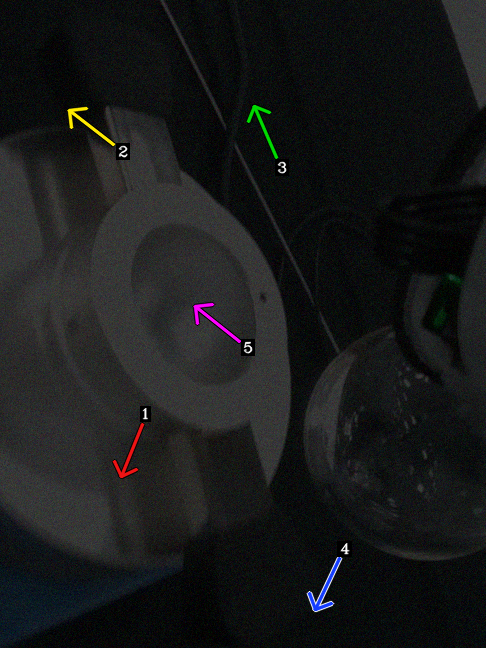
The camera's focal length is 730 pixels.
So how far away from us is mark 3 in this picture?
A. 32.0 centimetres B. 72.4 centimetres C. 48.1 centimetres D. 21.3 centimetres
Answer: C.
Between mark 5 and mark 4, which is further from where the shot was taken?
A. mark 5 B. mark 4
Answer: B.
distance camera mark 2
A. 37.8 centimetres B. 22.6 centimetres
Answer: B.
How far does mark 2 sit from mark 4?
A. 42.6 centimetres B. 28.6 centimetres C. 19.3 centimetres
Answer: B.
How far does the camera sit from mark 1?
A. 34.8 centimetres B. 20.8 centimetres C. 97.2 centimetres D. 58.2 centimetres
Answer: B.
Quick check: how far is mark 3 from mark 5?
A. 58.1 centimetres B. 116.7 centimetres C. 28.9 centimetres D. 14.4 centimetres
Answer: C.
